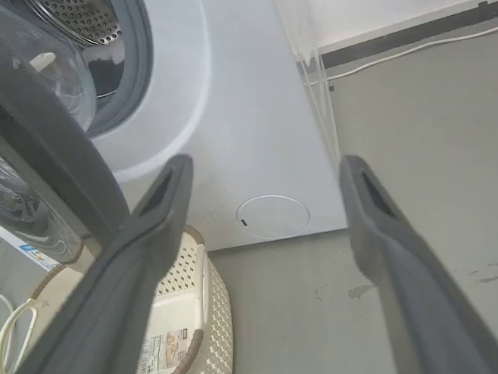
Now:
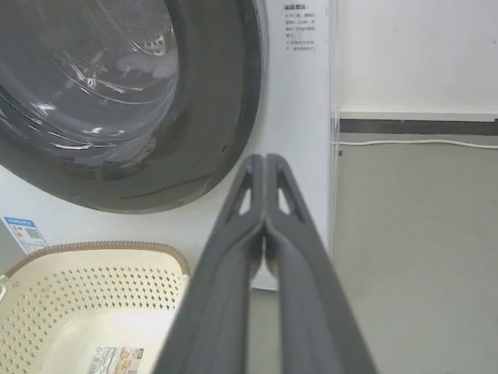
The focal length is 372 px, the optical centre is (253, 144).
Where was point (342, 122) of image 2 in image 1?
[324, 57]
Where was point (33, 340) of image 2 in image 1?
hidden
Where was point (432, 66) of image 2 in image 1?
out of view
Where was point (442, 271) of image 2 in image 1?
[460, 168]
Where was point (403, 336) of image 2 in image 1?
[436, 242]
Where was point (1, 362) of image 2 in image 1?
out of view
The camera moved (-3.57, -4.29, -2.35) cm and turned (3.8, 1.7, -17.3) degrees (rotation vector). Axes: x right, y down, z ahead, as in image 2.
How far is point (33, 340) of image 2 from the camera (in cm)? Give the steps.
Match in image 1: hidden, so can't triangulate
Depth ≈ 58.6 cm
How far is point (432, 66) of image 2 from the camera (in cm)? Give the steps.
Match in image 1: out of view, so can't triangulate
Depth ≈ 88.5 cm
